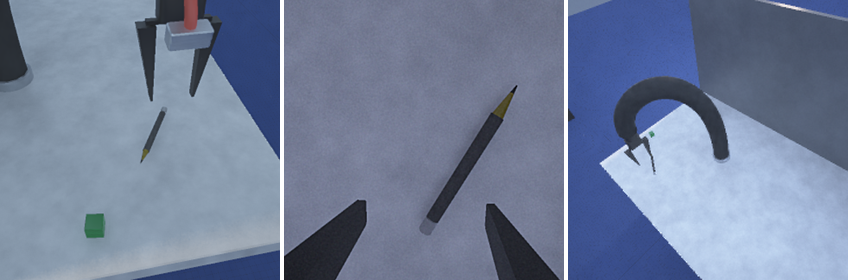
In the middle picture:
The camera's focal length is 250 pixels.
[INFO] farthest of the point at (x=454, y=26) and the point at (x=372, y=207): point at (x=372, y=207)
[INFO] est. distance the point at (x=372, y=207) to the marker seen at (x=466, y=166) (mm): 85
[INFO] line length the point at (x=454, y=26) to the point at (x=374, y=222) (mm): 166
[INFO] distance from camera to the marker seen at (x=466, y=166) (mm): 189
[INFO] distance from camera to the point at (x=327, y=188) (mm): 210
